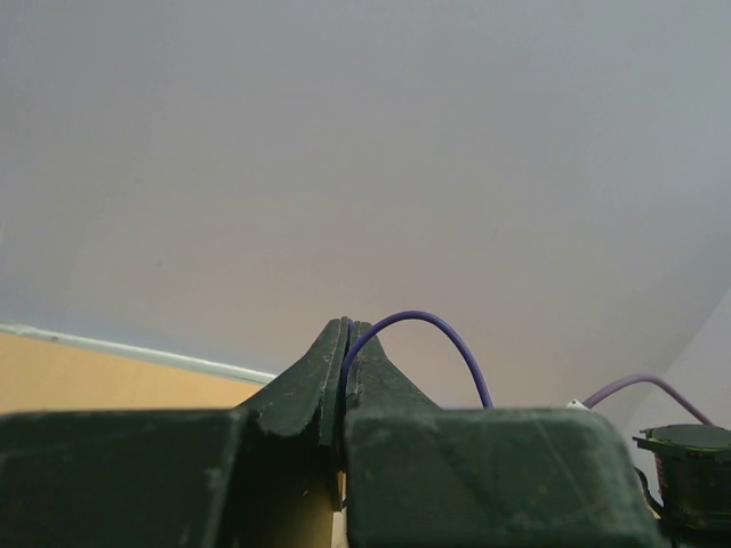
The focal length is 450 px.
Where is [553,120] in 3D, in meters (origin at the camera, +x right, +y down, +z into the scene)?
(0.257, -0.223, 0.618)

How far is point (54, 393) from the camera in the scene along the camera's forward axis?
0.489m

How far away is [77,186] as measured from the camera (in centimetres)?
51.6

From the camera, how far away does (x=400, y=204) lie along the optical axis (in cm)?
62.1

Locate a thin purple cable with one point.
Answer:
(423, 316)

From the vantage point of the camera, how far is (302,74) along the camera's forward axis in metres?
0.519

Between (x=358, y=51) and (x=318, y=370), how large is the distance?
0.513m

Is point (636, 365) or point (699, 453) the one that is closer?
point (699, 453)

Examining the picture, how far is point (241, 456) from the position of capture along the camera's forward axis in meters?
0.037

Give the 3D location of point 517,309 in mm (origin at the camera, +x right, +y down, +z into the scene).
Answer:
(251, 50, 751)

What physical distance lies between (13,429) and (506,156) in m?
0.659

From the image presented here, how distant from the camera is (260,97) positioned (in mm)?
520

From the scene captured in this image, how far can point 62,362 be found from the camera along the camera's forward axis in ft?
1.749

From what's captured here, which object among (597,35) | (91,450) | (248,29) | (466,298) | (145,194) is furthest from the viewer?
(466,298)

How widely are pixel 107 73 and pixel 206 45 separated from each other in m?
0.109

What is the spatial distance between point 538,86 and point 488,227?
20.2 centimetres

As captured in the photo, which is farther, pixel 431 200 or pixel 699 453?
pixel 431 200

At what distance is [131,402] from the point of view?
1.718 feet
